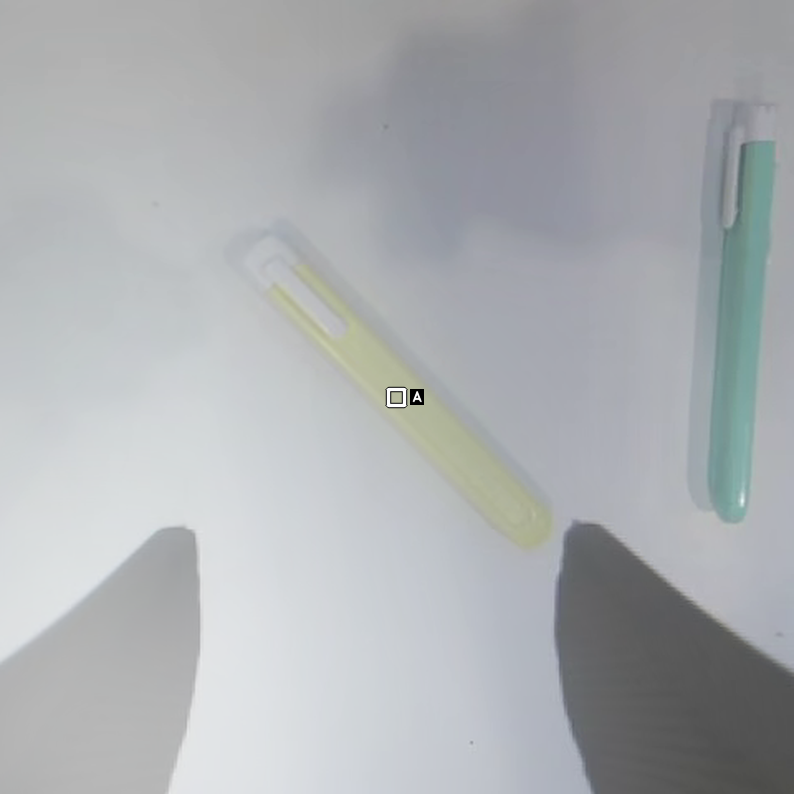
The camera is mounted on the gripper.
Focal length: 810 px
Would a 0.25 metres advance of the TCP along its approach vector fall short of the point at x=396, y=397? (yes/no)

No

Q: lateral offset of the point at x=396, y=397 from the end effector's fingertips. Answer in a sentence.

Measured sideways from the fingers, the position of the point at x=396, y=397 is 0.007 metres to the right.

